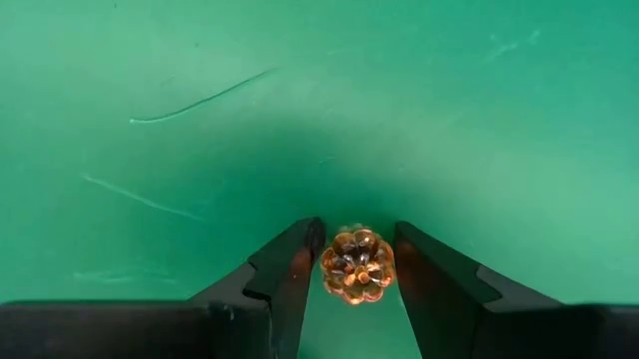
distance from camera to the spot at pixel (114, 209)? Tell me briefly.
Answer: The range from the camera to the spot at pixel (114, 209) is 97 mm.
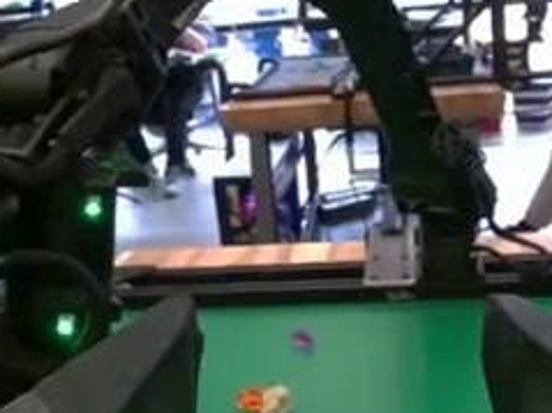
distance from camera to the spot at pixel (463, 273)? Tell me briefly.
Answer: The range from the camera to the spot at pixel (463, 273) is 725 mm.
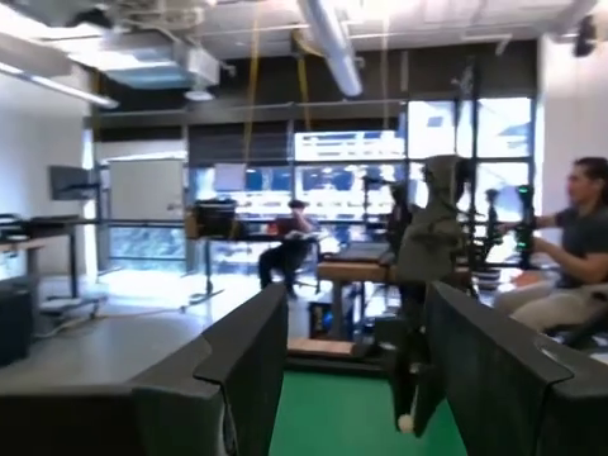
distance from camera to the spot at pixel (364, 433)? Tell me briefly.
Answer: The range from the camera to the spot at pixel (364, 433) is 557 mm.
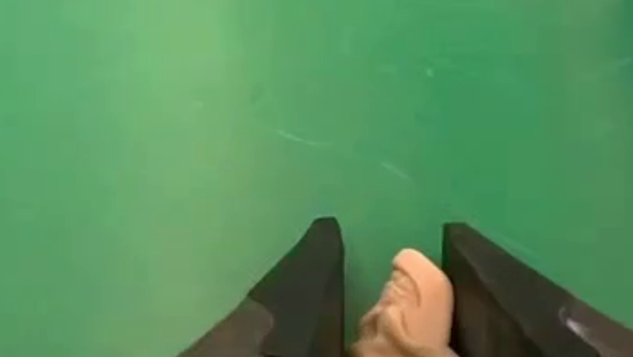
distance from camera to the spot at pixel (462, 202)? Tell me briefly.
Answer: The range from the camera to the spot at pixel (462, 202) is 123 mm.
